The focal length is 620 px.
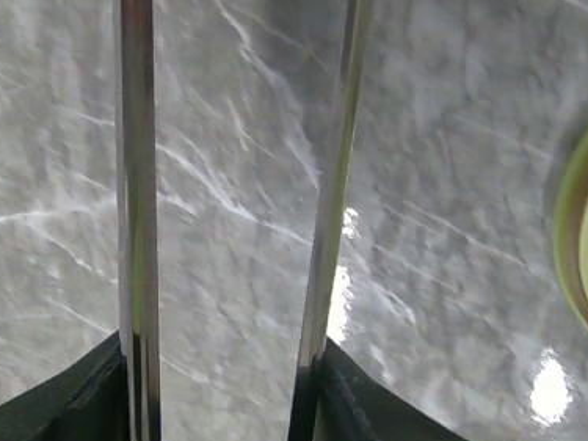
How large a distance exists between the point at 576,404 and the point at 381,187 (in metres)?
0.107

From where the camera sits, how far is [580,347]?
0.218m

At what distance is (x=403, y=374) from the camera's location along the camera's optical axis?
234 mm

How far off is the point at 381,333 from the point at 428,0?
4.51 inches

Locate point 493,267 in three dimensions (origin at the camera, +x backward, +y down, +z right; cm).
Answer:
(-21.4, 1.6, 6.8)

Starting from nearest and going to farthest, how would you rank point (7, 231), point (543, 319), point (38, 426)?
1. point (38, 426)
2. point (543, 319)
3. point (7, 231)

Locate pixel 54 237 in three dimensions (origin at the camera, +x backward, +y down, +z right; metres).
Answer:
(-0.243, 0.007, -0.097)

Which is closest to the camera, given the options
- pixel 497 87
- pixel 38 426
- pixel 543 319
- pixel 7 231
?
pixel 38 426

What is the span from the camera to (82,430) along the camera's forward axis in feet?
0.274

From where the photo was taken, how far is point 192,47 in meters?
0.209

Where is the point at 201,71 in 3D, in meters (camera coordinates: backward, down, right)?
(-0.210, -0.050, -0.032)

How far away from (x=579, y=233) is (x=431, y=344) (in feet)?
0.217

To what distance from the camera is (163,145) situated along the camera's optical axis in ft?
0.727

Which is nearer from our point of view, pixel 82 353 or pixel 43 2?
pixel 43 2

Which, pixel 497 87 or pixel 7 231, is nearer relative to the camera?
pixel 497 87

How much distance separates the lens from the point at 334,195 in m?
0.217

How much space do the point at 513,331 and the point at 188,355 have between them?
0.412 ft

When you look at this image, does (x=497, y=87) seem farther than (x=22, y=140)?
No

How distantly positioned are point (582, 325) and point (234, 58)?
149 millimetres

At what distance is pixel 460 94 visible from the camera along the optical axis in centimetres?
19.8

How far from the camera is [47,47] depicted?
217 millimetres

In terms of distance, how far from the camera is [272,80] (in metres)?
0.207

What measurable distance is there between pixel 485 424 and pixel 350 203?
0.101 metres
